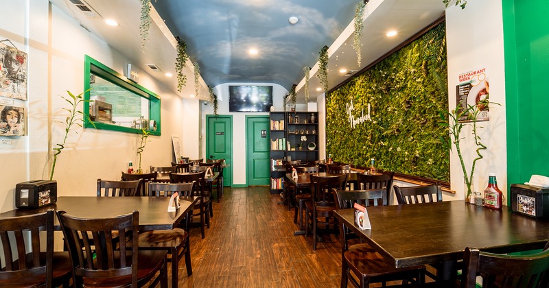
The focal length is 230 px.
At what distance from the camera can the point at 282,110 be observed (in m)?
7.52

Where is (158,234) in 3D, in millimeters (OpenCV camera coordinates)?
(-1136, 888, 2275)

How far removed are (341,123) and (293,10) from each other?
2.74 metres

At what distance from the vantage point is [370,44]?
134 inches

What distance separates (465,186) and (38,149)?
13.8 ft

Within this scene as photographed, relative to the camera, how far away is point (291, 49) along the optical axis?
488 cm

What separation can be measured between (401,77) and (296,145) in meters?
4.02

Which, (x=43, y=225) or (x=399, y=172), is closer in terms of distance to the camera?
(x=43, y=225)

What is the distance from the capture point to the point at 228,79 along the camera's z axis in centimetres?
716

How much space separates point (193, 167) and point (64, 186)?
2113 millimetres

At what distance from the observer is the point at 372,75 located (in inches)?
165

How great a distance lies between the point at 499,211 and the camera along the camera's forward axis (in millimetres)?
1825

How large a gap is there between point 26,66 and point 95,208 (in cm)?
144

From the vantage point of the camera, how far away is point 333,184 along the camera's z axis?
9.91 feet

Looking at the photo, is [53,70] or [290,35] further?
[290,35]

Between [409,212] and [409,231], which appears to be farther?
[409,212]

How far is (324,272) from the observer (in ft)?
8.09

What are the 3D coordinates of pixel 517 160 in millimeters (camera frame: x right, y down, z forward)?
(2042, 135, 1955)

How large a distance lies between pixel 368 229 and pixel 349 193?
62 cm

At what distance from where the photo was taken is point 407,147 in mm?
3309

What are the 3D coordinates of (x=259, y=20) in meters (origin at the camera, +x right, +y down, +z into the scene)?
(-0.24, -1.99, 3.76)

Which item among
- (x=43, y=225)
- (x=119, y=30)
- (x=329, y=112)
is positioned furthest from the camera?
(x=329, y=112)

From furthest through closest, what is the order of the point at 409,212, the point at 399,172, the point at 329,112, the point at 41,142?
the point at 329,112, the point at 399,172, the point at 41,142, the point at 409,212
